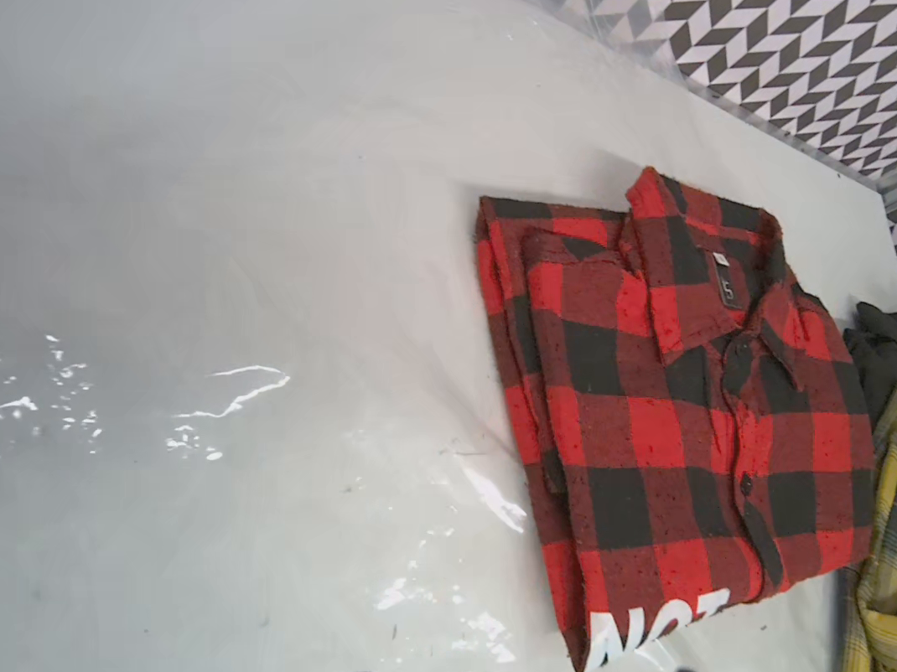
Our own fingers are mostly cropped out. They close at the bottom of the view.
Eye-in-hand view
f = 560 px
Q: How far must the jaws travel forward to reach the level of the red-and-black plaid folded shirt at [687, 437] in inches?
A: 7.8 inches
Q: Determine if the red-and-black plaid folded shirt at [687, 437] is positioned left of the end effector.
A: no
